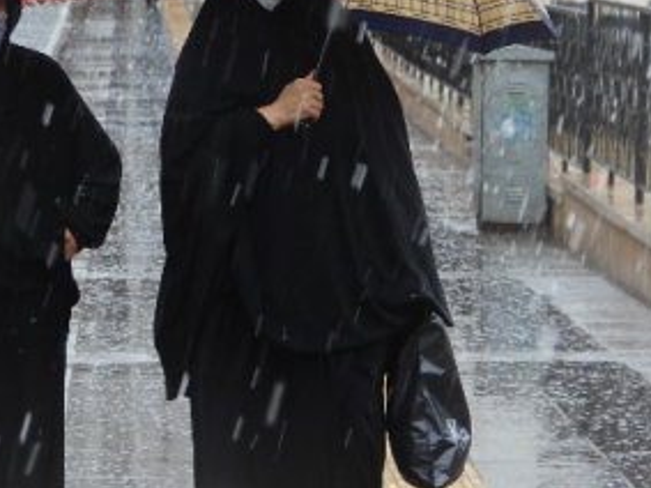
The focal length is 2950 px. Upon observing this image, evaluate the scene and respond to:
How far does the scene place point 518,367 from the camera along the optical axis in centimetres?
1120

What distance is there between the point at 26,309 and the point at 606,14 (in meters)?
9.50

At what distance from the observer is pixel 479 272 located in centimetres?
1426

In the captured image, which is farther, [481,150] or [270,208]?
[481,150]

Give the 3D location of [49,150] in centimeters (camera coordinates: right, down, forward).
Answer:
(-62, -21, 660)

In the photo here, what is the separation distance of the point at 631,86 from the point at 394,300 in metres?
8.20

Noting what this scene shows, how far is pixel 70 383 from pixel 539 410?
66.6 inches

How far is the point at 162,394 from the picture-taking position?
10258 millimetres

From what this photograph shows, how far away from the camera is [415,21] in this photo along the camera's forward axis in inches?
288

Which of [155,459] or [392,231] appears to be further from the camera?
[155,459]

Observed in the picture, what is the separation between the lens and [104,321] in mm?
12232

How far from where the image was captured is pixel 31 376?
21.9 ft

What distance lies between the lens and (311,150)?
6702mm

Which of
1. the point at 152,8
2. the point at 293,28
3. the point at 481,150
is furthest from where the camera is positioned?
the point at 152,8

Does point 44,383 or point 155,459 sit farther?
point 155,459

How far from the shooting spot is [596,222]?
14.6m

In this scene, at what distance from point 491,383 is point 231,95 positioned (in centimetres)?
428

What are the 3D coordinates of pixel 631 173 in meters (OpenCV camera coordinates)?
(1.54, -0.35, 14.95)

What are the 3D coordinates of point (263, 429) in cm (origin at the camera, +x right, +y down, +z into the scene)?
(-14, 43, 681)

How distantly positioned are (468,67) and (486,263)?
651cm

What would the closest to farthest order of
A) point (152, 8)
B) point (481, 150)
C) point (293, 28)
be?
point (293, 28) → point (481, 150) → point (152, 8)

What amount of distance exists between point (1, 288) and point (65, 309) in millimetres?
202

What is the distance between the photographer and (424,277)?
22.5ft
